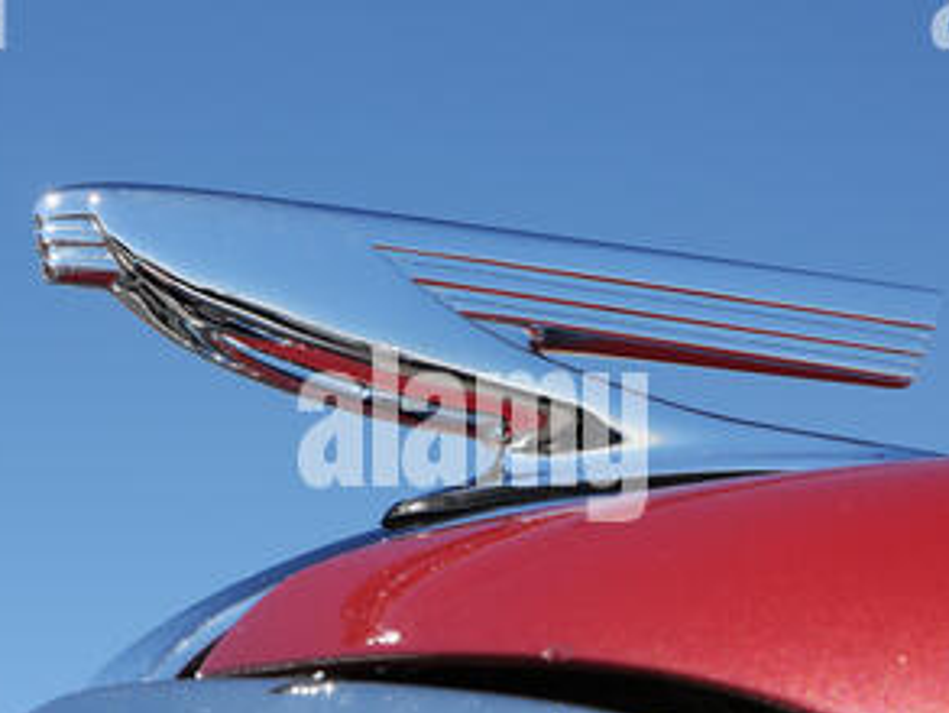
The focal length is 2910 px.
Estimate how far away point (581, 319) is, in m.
0.671
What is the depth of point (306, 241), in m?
0.661
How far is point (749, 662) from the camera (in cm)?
48.8
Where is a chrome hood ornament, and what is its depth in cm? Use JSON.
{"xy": [484, 322], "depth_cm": 66.7}
